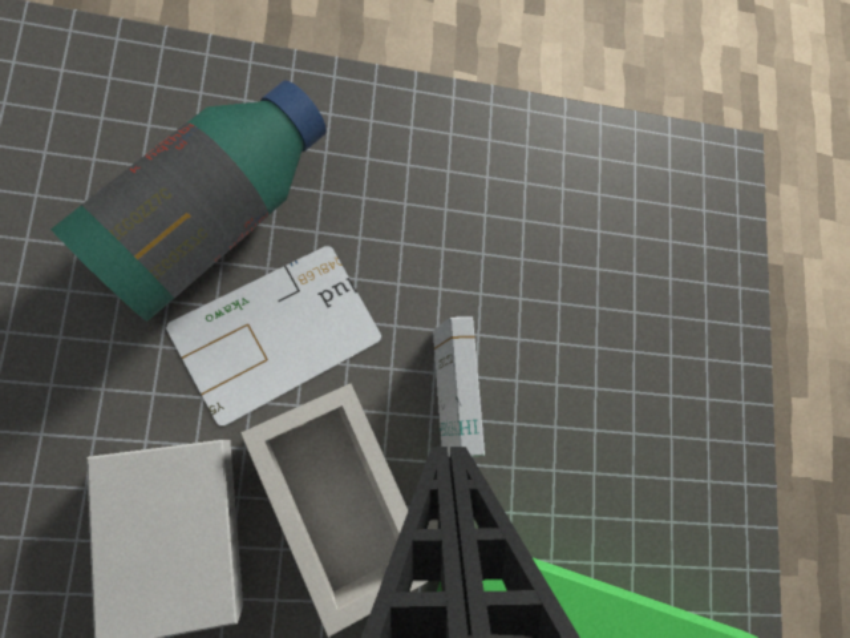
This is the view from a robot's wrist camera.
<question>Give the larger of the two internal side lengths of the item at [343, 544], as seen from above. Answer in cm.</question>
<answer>7.2 centimetres</answer>
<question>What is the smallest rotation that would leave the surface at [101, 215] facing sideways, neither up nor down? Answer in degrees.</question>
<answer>70°</answer>
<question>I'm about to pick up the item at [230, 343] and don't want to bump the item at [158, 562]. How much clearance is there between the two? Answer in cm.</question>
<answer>0.7 centimetres</answer>
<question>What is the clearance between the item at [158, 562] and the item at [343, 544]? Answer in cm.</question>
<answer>0.8 centimetres</answer>
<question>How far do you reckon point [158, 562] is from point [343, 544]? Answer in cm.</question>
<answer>7.7 centimetres</answer>
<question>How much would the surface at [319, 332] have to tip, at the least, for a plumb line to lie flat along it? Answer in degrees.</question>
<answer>90°</answer>
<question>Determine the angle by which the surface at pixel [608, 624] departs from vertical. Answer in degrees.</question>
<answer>90°</answer>
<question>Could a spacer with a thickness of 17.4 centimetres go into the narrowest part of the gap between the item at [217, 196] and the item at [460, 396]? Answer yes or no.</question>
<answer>no</answer>
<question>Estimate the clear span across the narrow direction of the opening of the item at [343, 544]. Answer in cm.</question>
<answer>3.4 centimetres</answer>
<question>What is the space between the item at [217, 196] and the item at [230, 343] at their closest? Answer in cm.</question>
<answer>1.1 centimetres</answer>
